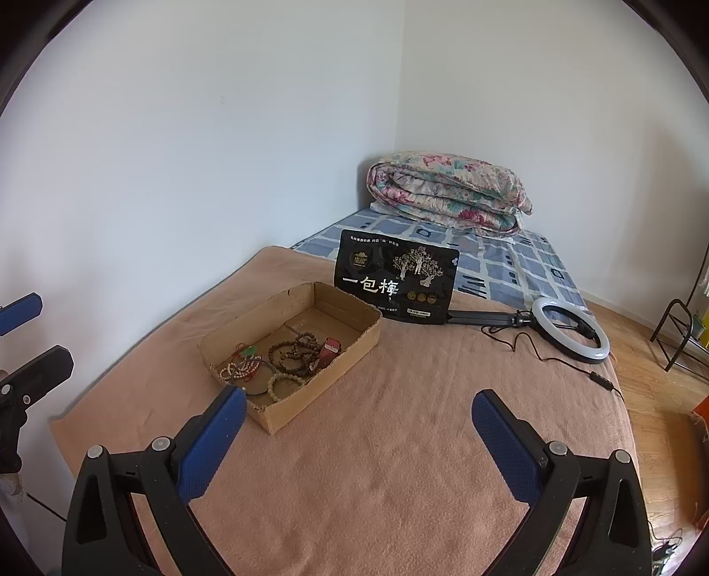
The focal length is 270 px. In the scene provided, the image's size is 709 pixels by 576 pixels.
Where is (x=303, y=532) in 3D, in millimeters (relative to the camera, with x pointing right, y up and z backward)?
(-55, -239, -212)

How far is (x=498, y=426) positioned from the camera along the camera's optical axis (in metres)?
0.083

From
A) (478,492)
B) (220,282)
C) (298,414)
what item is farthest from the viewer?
(220,282)

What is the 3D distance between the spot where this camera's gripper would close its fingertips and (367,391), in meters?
0.270

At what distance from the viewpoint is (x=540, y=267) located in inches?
35.00

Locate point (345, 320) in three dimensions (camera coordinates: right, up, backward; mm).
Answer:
(-18, -24, -502)

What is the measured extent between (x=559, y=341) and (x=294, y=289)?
0.558 m

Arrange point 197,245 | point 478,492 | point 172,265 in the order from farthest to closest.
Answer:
point 197,245, point 172,265, point 478,492

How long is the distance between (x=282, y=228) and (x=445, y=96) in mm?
1251

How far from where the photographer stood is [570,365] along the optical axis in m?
0.429

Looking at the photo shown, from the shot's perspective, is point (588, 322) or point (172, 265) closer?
point (172, 265)

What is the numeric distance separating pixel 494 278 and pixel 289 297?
2.002 ft

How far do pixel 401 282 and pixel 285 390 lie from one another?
0.294 metres

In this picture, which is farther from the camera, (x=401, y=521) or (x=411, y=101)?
(x=411, y=101)

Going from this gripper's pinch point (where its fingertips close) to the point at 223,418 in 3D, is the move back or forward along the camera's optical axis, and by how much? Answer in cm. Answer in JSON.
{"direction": "back", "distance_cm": 4.3}

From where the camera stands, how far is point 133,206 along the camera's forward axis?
0.342 meters

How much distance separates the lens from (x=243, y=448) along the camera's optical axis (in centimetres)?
29.1

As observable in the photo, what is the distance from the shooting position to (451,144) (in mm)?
1288

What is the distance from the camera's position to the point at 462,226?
109.6 centimetres

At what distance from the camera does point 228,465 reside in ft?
0.879

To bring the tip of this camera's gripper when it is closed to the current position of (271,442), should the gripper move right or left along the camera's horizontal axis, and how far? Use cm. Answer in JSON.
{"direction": "left", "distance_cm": 10.7}

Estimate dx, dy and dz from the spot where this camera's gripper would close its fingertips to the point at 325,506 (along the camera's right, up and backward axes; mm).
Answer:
(-35, -183, -112)

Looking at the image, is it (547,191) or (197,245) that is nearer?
(197,245)

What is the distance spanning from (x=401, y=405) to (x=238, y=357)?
26.5cm

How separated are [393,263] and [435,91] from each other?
1.356m

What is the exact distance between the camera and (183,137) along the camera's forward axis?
14.85 inches

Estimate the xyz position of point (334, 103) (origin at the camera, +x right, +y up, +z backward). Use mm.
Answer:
(-76, 726, -772)
